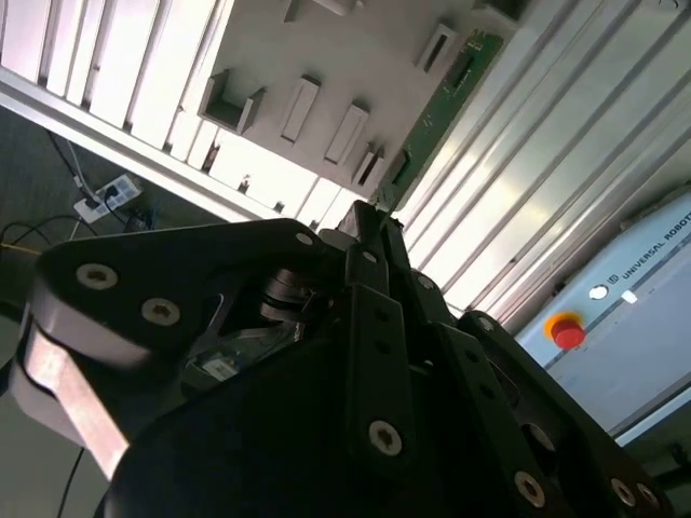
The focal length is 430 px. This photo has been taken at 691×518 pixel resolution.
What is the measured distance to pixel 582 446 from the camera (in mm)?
88

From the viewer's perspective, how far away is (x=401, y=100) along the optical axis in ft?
1.19

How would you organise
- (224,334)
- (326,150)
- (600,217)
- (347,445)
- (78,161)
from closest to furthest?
1. (347,445)
2. (224,334)
3. (326,150)
4. (600,217)
5. (78,161)

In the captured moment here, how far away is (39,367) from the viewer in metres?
0.07

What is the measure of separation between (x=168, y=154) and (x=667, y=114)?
45.0cm

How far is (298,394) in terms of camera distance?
72mm

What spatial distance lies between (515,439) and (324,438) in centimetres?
3.4

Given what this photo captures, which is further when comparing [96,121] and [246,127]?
[96,121]

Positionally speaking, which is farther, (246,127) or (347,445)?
(246,127)

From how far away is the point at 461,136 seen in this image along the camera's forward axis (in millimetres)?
383

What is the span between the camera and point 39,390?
0.08 m

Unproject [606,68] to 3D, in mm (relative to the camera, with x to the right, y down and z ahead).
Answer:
(215, -155, 347)

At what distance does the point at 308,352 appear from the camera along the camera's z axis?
82 mm

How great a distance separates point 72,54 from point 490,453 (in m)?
0.44

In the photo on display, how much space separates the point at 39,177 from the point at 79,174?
0.14 metres

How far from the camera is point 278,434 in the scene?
0.211ft

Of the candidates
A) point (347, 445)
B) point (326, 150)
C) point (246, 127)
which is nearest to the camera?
point (347, 445)

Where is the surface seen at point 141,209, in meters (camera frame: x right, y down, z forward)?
(-0.642, -0.149, 1.351)

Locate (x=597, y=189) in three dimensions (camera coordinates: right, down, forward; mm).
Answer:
(239, -64, 400)

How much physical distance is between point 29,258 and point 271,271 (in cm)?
175.6

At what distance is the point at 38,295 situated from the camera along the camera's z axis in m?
0.07

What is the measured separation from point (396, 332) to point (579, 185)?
383 mm

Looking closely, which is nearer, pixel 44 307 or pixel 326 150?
pixel 44 307
